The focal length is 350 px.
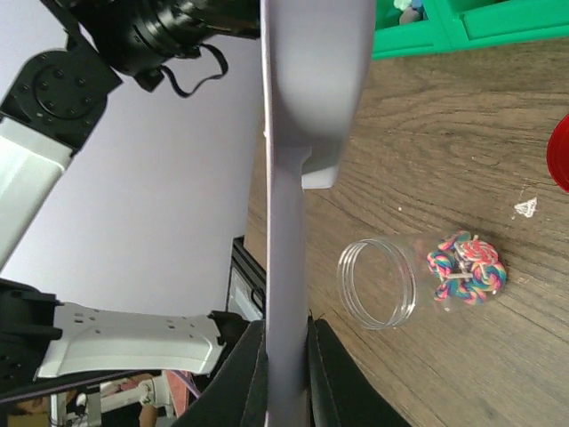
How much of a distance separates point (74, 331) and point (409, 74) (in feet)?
1.420

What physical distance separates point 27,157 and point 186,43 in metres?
0.150

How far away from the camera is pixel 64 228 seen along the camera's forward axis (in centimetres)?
62.9

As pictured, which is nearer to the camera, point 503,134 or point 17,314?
point 503,134

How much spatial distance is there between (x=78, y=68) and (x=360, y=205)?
31.1 centimetres

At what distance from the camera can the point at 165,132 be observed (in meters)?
0.651

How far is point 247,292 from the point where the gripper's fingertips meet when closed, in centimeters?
65.5

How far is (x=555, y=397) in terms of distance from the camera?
246 mm

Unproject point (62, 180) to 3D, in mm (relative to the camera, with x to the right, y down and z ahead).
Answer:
(-385, -58, 601)

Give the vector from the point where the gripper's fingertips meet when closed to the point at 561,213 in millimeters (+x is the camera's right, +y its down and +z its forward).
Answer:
(192, -34, 143)

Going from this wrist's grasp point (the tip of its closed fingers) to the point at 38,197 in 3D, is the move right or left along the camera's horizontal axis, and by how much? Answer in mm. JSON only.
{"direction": "left", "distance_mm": 203}

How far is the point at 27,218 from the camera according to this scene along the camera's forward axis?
0.940ft

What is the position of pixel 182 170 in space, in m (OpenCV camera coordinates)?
(-0.199, -0.086, 0.690)

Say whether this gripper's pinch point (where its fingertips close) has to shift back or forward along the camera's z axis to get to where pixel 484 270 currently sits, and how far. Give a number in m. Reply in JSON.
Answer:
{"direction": "forward", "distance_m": 0.169}

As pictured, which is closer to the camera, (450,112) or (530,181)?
(530,181)

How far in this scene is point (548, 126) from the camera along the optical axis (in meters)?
0.244

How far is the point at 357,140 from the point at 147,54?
9.84 inches

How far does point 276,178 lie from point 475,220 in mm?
260

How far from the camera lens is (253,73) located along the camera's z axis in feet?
2.248

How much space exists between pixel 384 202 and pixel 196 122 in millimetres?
431

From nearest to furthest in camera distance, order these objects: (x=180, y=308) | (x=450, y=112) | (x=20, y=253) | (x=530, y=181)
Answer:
(x=530, y=181)
(x=450, y=112)
(x=20, y=253)
(x=180, y=308)

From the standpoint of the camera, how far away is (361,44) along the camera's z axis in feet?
0.283

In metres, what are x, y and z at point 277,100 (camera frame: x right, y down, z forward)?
(-0.001, -0.030, 0.092)

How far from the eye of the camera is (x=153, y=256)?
726mm

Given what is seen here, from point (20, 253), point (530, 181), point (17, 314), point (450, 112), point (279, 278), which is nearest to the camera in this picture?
point (279, 278)

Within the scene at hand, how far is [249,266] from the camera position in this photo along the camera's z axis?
0.721 m

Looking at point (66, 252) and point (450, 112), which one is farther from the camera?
point (66, 252)
